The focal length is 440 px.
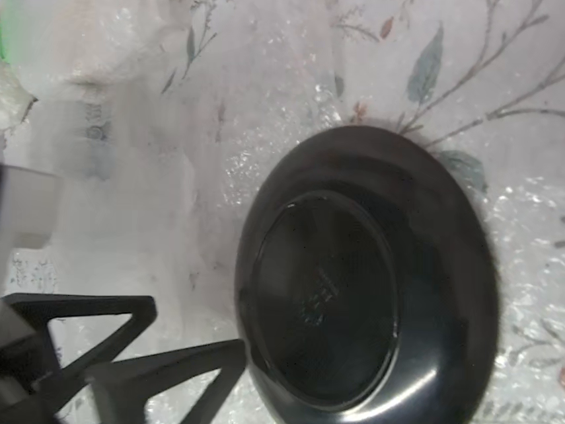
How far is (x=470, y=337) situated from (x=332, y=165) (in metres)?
0.092

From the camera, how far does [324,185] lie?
0.206 meters

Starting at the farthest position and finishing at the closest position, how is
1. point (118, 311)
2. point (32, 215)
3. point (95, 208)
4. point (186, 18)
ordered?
point (95, 208), point (186, 18), point (118, 311), point (32, 215)

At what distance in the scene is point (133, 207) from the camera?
392 millimetres

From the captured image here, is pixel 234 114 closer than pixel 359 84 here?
No

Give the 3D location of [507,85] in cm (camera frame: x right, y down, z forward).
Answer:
(8.6, -4.5, 16.1)

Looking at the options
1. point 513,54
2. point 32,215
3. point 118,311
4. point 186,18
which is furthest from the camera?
point 186,18

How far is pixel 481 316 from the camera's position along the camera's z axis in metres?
0.160

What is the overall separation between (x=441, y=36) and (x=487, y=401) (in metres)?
0.139

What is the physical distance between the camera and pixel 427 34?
18.8 cm

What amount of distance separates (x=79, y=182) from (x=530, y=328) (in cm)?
45.4

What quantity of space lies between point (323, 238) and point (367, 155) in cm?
4.1

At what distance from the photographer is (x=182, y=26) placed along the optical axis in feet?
1.135

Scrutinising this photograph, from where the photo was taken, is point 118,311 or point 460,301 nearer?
point 460,301

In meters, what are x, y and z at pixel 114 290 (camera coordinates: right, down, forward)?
(-0.148, 0.066, 0.412)

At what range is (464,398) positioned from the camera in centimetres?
16.2

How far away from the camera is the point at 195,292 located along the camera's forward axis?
0.314 meters

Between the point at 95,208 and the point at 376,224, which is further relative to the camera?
the point at 95,208

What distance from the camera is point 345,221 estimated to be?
19.4cm

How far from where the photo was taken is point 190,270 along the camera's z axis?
319 mm

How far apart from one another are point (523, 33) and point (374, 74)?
68 millimetres

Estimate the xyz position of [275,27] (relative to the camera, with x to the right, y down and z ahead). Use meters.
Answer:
(-0.003, -0.101, 0.264)

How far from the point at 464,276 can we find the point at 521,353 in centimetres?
3.2
